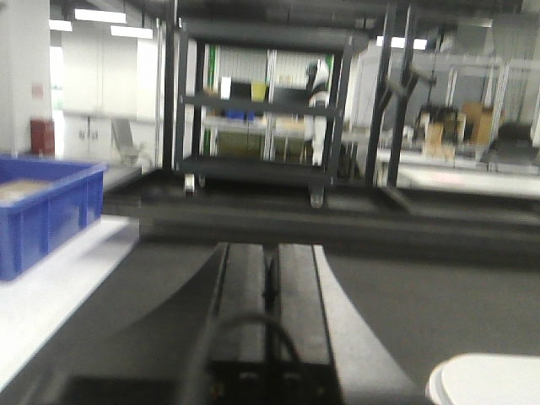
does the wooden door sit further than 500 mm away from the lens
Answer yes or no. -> not visible
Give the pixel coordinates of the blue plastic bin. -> column 43, row 211
